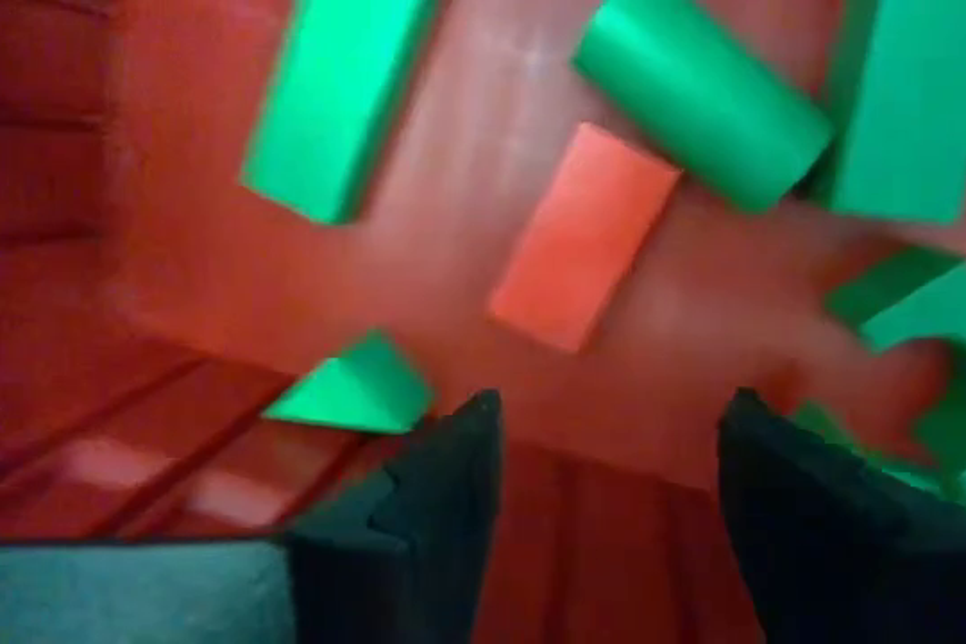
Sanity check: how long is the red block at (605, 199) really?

0.059 metres

